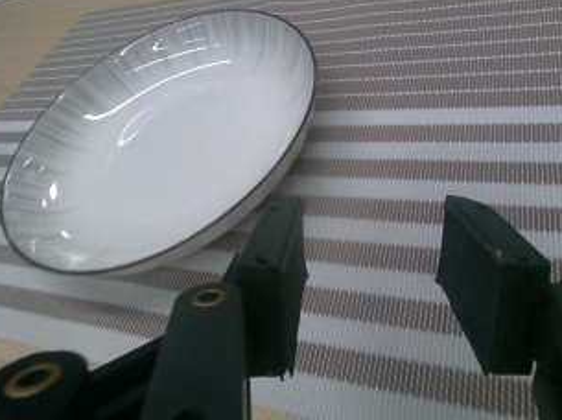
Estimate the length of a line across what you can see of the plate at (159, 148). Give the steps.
True size ≈ 18.3 cm
Edges: (12, 246), (310, 48)
Size in the image = √((310 − 12)² + (246 − 48)²) = 358 px
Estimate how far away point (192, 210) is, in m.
0.21
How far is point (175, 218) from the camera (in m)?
0.22
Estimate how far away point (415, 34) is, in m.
0.25
